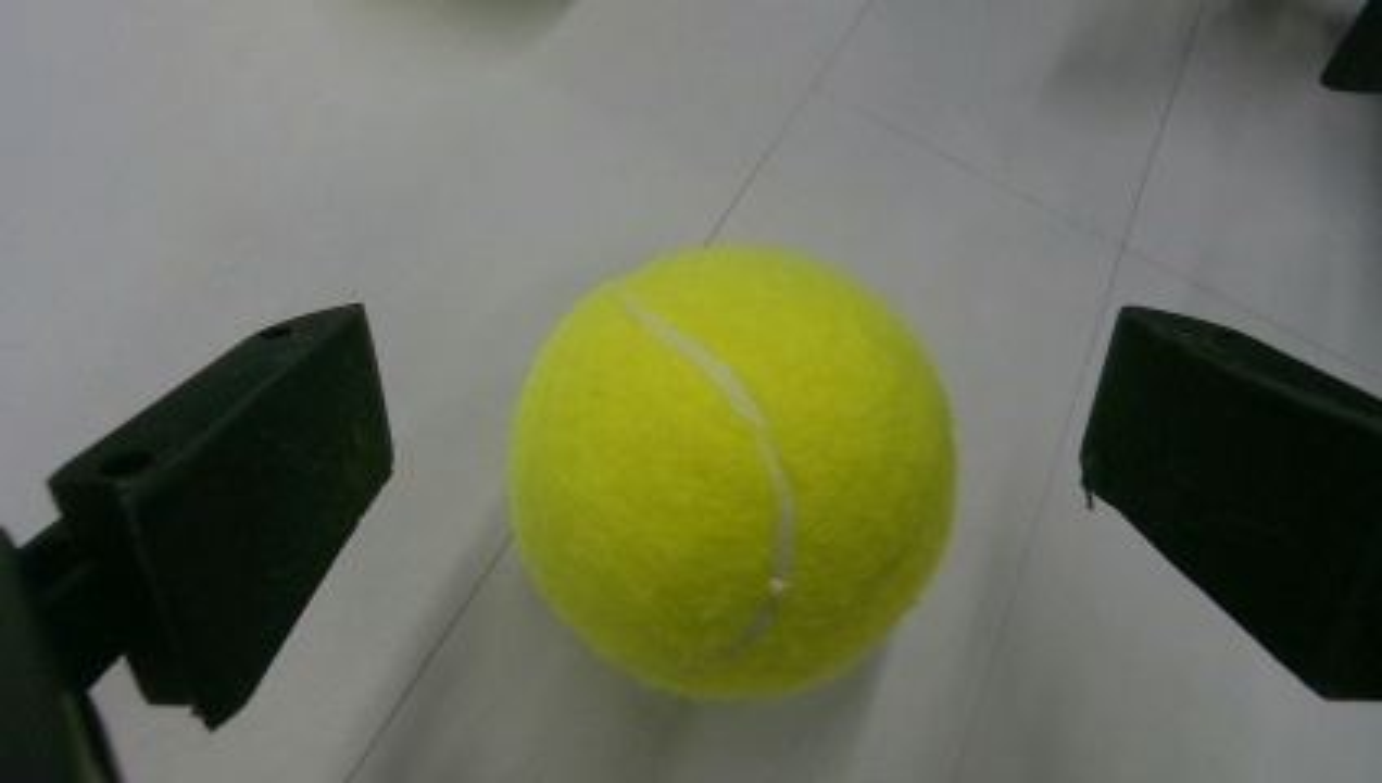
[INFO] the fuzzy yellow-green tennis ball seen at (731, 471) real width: 0.058 m
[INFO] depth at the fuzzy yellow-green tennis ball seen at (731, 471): 0.078 m
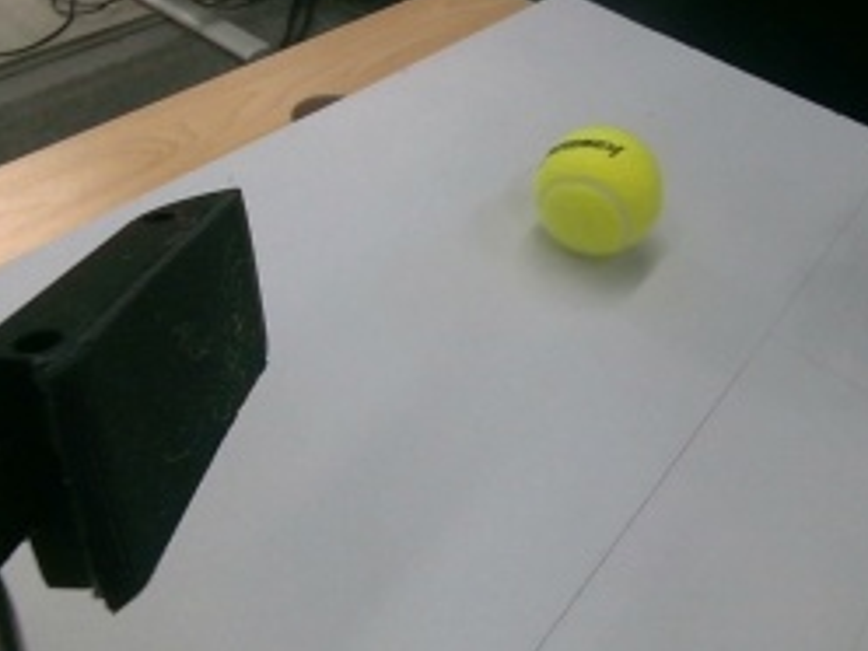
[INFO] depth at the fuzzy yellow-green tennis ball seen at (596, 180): 0.368 m
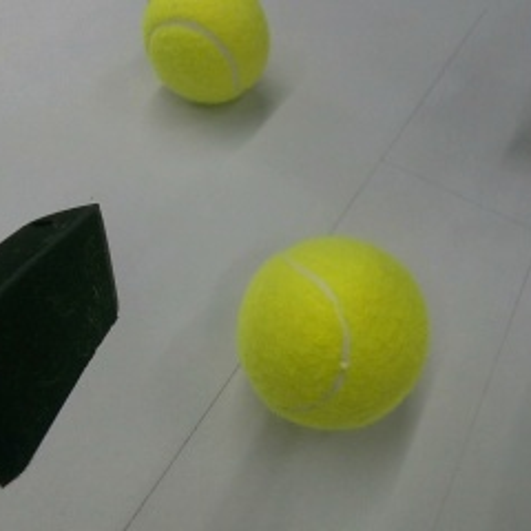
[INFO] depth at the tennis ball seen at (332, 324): 0.140 m
